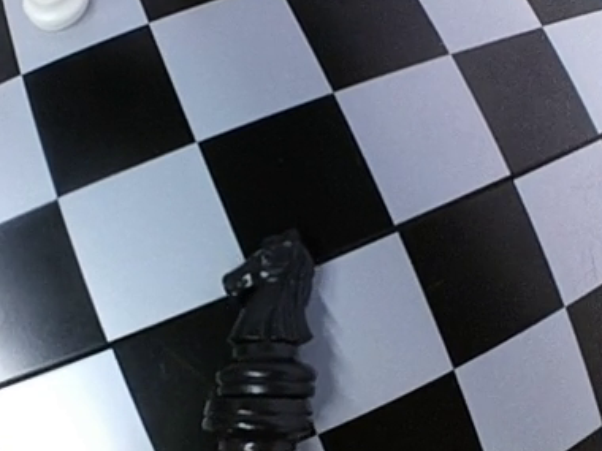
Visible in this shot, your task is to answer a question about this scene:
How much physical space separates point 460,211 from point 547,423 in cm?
5.3

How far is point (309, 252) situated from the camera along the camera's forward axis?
0.108 metres

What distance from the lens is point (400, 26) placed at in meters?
0.121

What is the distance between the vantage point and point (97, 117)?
0.108m

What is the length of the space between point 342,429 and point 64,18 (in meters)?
0.108

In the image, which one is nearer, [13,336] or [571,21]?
[13,336]

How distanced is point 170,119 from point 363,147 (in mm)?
41

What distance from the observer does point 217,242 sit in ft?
0.349

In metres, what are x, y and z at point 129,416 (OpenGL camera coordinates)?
(-0.034, -0.038, -0.098)

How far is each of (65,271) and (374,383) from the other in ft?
0.219

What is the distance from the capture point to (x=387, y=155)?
4.50 inches

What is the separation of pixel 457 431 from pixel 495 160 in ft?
0.198

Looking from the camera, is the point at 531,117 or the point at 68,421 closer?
the point at 68,421

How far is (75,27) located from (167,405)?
8.6 centimetres

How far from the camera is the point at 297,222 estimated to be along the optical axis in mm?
109

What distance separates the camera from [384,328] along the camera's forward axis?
108mm

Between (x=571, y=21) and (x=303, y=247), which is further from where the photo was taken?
(x=571, y=21)

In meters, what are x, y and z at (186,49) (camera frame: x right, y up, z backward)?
(-0.025, 0.039, -0.113)

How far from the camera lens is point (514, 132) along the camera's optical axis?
0.120m

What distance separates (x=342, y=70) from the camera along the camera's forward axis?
0.116 metres

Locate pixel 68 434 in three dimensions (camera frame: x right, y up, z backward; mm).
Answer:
(-46, -43, -96)
